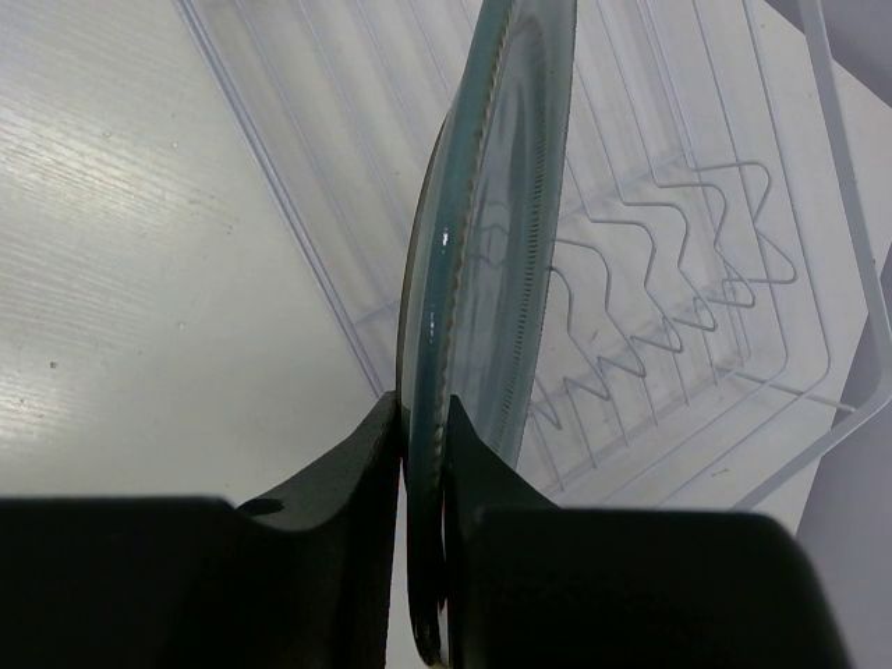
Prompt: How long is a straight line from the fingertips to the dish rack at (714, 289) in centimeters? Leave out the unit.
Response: 35.0

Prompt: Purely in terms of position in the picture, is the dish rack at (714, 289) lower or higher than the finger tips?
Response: higher

